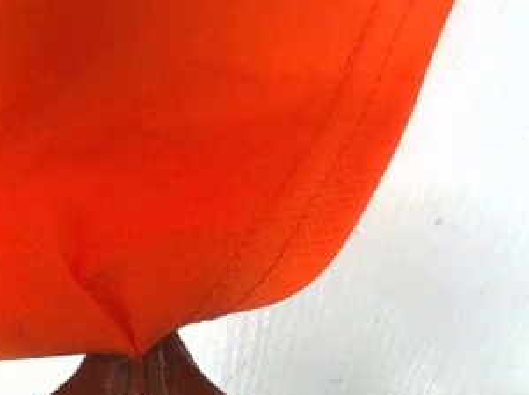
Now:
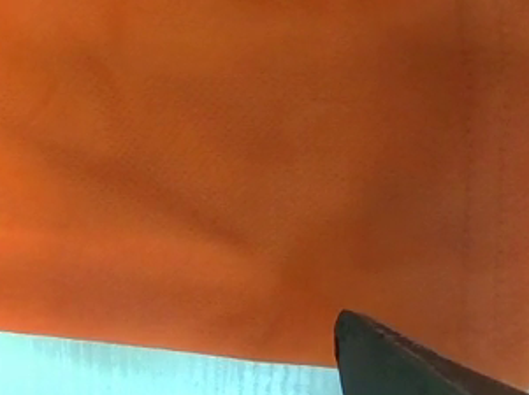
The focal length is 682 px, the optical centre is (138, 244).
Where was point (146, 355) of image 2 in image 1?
hidden
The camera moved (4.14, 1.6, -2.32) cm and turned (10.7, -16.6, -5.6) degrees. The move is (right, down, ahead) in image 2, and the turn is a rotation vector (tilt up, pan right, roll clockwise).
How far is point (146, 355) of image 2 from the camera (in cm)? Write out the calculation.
In image 1: hidden, so can't triangulate
Depth ≈ 20.1 cm
